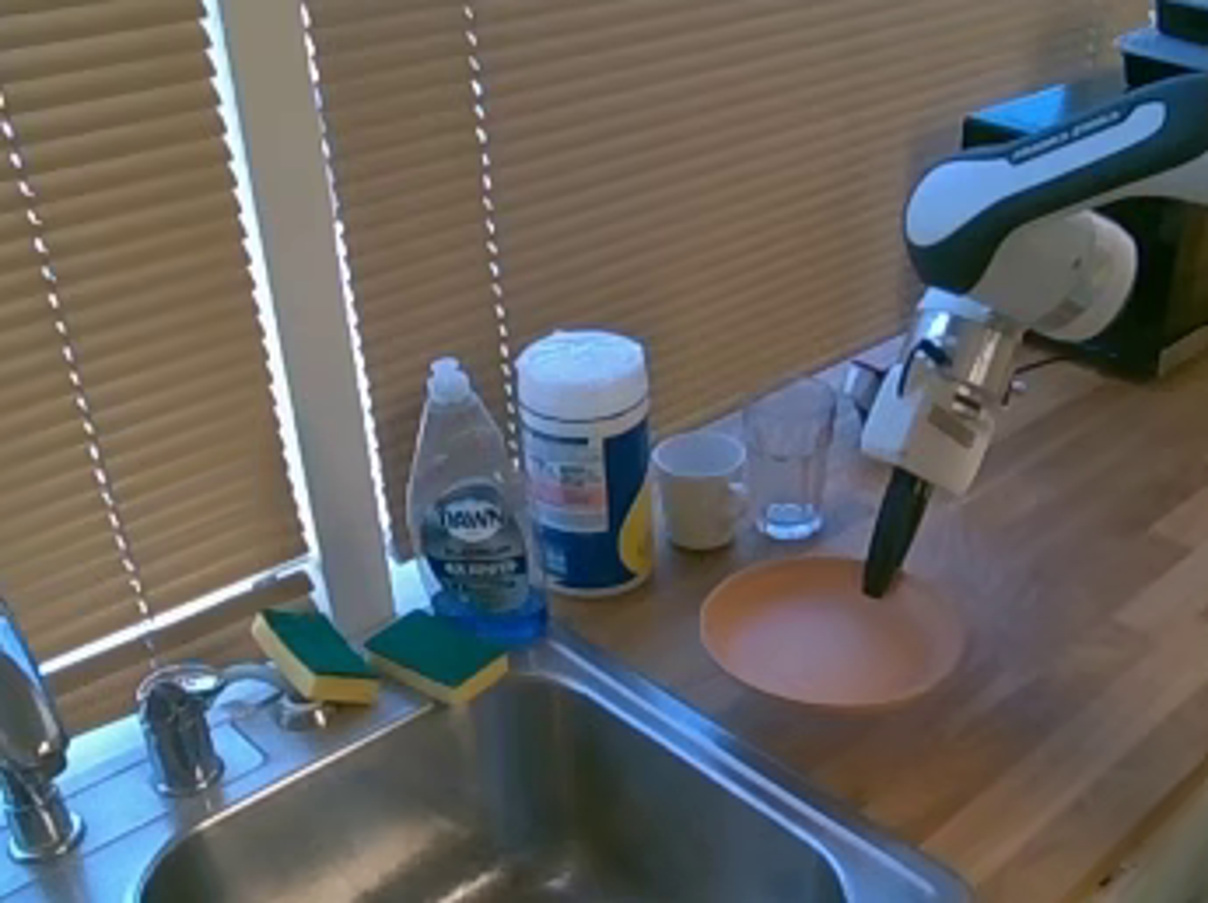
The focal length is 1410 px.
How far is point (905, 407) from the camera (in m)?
1.033
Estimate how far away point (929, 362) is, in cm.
106.6
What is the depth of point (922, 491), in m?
1.119
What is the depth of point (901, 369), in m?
1.033
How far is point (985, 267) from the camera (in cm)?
96.9
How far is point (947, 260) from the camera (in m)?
0.969
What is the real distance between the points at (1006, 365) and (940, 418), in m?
0.068
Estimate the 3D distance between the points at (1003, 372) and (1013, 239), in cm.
16.7
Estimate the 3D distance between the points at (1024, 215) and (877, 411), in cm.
18.6
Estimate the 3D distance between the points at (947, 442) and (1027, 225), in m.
0.225
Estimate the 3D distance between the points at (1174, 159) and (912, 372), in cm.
25.5
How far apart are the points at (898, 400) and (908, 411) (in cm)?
1.2
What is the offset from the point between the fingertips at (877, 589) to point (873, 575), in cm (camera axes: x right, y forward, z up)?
-0.4, -0.7, 1.2
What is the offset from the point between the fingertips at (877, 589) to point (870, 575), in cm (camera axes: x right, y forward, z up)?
-0.6, -0.5, 1.1
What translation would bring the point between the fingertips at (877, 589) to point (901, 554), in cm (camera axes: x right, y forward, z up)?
1.9, -0.6, 2.8
